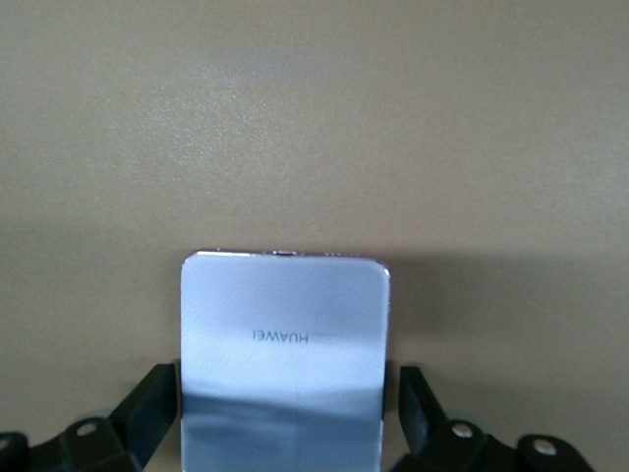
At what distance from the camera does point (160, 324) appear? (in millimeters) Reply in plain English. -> Depth: 152 mm.
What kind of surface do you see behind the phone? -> A plain beige surface
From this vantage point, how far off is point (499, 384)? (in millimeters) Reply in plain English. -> 149 mm or so.
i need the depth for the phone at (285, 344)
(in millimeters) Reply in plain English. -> The camera is 135 mm from the phone at (285, 344).
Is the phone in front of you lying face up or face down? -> It looks face down, with its branded back showing.
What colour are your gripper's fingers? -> My gripper's fingers are black.
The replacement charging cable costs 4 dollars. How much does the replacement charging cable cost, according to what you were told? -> 4 dollars
